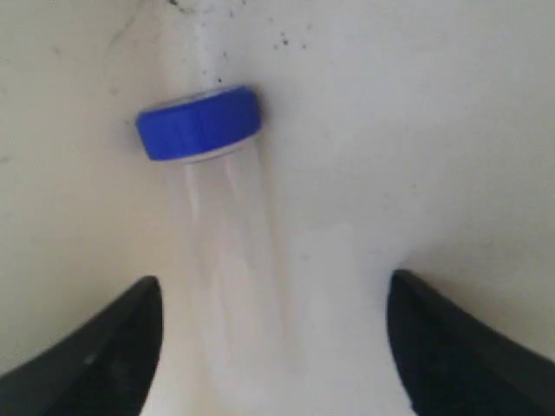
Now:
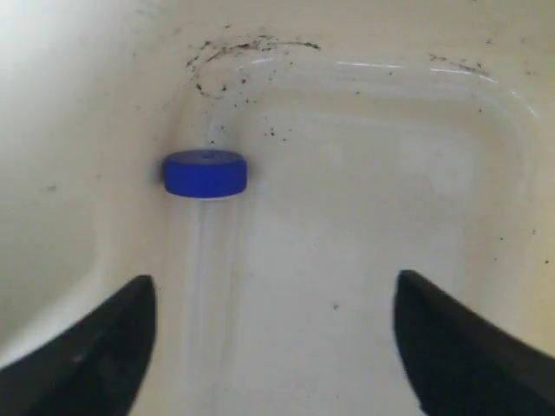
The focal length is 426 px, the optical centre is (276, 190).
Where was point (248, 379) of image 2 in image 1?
hidden
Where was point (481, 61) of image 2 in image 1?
out of view
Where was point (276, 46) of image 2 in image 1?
out of view
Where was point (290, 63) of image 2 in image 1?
out of view
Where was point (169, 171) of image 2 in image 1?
moved
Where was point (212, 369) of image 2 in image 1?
[366, 328]
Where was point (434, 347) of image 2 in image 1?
on the gripper
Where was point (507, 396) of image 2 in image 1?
on the gripper
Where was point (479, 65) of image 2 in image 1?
out of view
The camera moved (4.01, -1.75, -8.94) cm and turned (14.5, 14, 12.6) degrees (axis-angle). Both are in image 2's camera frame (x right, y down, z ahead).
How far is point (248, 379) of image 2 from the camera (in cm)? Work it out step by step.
Match in image 1: hidden, so can't triangulate
Depth by eye ≈ 20.8 cm
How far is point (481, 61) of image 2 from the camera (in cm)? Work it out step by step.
Match in image 1: out of view, so can't triangulate
Depth by eye ≈ 16.6 cm
